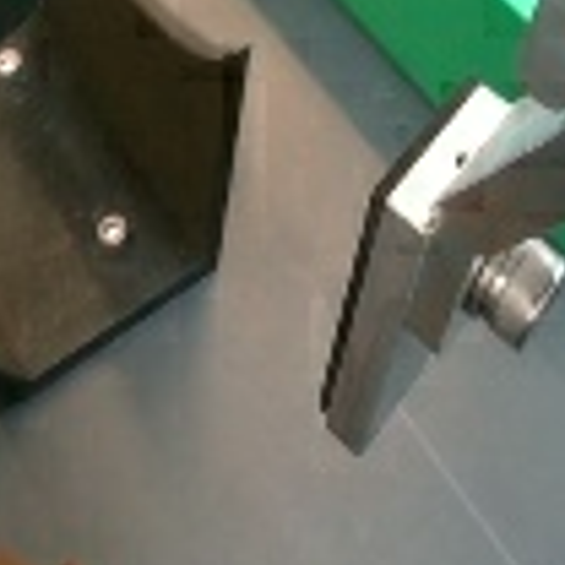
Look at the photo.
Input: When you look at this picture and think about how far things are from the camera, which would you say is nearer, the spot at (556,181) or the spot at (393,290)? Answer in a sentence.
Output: Measured from the camera, the closer of the spot at (556,181) and the spot at (393,290) is the spot at (556,181).
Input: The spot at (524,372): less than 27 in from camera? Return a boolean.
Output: true
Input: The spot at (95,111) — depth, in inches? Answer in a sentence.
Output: The estimated depth of the spot at (95,111) from the camera is 12.6 in.
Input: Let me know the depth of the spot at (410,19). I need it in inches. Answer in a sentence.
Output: Relative to the camera, the spot at (410,19) sits at a depth of 14.0 in.
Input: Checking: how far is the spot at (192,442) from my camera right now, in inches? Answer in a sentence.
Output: Seen from the camera, the spot at (192,442) lies at a depth of 10.6 in.
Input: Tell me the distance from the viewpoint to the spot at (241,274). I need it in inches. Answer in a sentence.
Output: In this image, the depth of the spot at (241,274) is roughly 12.0 in.
